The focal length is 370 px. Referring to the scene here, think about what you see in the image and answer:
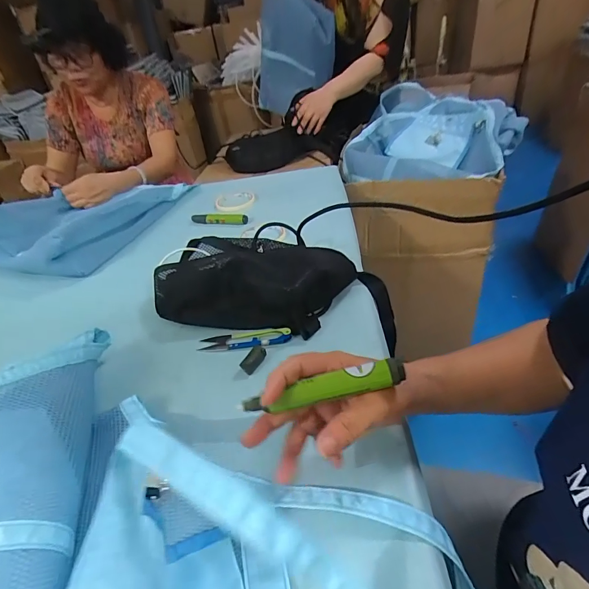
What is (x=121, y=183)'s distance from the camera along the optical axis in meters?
0.95

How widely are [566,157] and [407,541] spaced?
1.59 meters

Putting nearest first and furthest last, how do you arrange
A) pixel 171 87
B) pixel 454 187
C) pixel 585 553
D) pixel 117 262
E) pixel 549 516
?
pixel 585 553
pixel 549 516
pixel 117 262
pixel 454 187
pixel 171 87

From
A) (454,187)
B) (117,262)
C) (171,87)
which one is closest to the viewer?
(117,262)

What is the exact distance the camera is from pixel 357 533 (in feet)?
0.93

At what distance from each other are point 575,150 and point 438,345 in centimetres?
84.8

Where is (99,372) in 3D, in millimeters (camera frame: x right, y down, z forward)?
(-247, 99, 474)

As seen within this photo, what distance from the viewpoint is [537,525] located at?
9.80 inches

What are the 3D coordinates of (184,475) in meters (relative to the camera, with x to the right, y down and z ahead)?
(-0.063, 0.103, 0.214)

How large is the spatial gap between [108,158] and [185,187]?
425 millimetres

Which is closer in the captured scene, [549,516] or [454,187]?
[549,516]

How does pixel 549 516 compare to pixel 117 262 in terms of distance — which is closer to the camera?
pixel 549 516

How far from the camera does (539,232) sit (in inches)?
52.94

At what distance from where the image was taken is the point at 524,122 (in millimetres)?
1012

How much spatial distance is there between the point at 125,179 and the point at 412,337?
1019 mm

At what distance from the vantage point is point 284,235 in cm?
66.2

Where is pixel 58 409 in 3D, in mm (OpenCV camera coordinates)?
(-218, 106, 346)

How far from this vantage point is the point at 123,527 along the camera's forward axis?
0.741 ft

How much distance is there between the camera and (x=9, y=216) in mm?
813

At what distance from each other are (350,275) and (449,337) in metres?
0.95

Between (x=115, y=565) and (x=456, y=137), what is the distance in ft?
3.73

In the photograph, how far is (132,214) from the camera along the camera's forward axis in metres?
0.79

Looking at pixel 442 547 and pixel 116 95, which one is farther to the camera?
pixel 116 95
